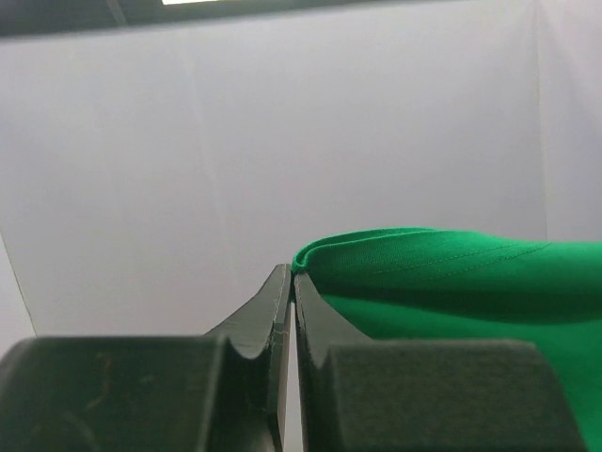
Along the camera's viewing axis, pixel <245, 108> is 74.5 cm out.
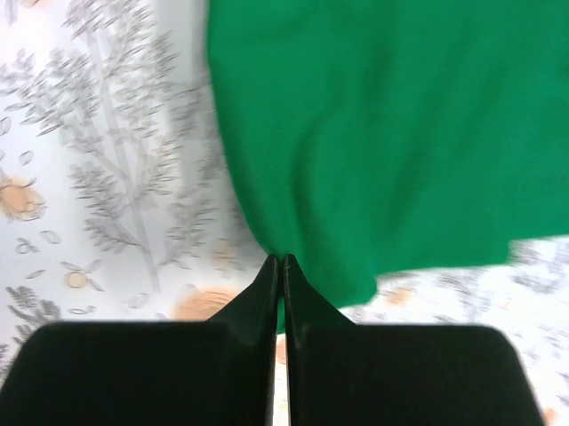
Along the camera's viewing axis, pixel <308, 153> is 18.4 cm out.
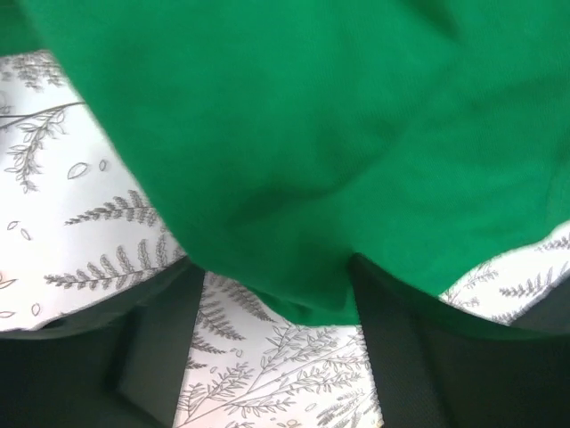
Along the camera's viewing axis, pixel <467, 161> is 14.3 cm out.
